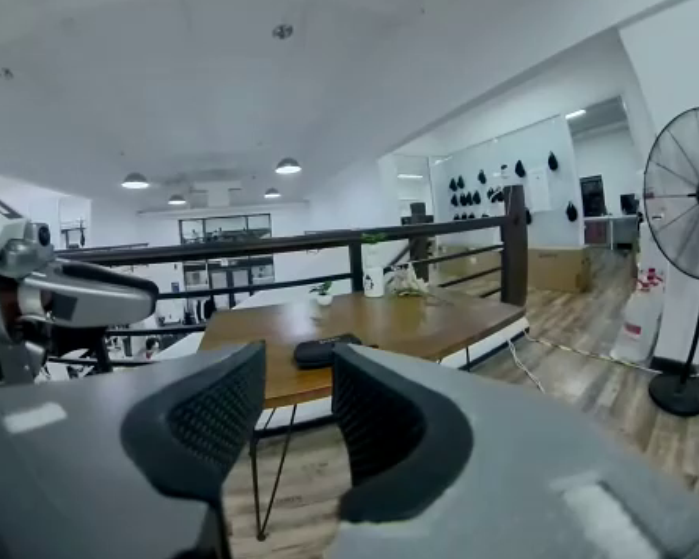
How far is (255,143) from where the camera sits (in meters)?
3.83

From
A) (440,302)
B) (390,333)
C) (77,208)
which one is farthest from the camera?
(77,208)

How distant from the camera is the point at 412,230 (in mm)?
1379

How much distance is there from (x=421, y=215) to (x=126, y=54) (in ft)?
13.74

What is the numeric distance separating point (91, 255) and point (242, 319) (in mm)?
835

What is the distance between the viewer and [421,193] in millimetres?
4537

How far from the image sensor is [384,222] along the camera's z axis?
3.97 meters

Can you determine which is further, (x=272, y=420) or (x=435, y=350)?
(x=272, y=420)

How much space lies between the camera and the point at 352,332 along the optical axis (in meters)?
0.74

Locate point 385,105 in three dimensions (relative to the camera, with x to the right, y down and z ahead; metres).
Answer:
(0.603, -2.349, 2.778)

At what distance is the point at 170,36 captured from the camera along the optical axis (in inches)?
47.56

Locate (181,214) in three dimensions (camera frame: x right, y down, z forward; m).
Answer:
(-4.514, -1.636, 5.211)

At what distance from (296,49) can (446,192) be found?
366.8cm

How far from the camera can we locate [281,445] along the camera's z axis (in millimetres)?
1096

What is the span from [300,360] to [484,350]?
171.4cm

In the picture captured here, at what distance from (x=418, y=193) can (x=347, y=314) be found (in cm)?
429.4

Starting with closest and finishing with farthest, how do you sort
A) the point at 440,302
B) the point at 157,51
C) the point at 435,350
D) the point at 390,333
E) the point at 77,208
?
the point at 435,350 < the point at 390,333 < the point at 440,302 < the point at 157,51 < the point at 77,208

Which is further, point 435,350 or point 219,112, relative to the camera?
point 219,112

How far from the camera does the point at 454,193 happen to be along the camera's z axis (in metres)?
4.31

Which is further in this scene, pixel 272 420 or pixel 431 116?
pixel 431 116

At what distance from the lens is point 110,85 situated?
1.38 meters

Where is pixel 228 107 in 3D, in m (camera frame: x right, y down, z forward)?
(-1.770, -2.589, 2.674)

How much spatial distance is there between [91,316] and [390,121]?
11.604 ft
